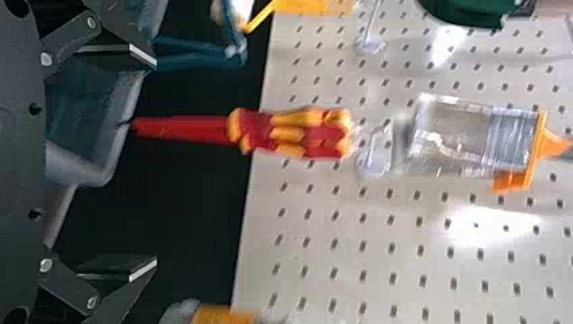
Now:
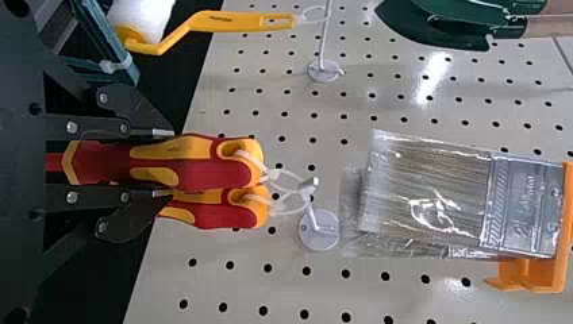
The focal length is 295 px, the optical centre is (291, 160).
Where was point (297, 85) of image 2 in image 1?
[348, 56]
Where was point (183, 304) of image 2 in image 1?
[282, 211]
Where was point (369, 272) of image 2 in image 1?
[406, 190]
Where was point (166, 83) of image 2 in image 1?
hidden
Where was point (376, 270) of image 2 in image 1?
[411, 189]
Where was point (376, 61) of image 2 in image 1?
[410, 35]
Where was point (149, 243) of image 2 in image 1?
[252, 174]
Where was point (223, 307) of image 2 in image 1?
[309, 212]
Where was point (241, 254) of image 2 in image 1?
[317, 181]
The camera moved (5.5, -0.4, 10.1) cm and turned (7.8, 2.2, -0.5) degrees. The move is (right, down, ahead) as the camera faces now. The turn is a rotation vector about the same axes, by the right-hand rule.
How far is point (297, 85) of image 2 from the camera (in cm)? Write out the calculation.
Same point in image 1: (348, 56)
Lens distortion: small
Corrected for the turn = (348, 56) rotated by (-7.8, -2.2, 0.5) degrees = (335, 100)
Disparity in x = 335 − 297 = 38 px
Pixels from centre = 335 − 291 = 44 px
Depth = (focal length × move right − pixels from centre × move ahead) ÷ disparity = (295 × 5.5 − 44 × 10.1) ÷ 38 = (1622.5 − 444.4) ÷ 38 = 1178.1 ÷ 38 = 31.0 cm
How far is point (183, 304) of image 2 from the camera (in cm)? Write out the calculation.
Same point in image 1: (282, 211)
Lens distortion: small
Corrected for the turn = (282, 211) rotated by (-7.8, -2.2, 0.5) degrees = (269, 254)
Disparity in x = 269 − 183 = 86 px
Pixels from centre = 269 − 291 = -22 px
Depth = (focal length × move right − pixels from centre × move ahead) ÷ disparity = (295 × 5.5 − (-22) × 10.1) ÷ 86 = (1622.5 − (-222.2)) ÷ 86 = 1844.7 ÷ 86 = 21.4 cm
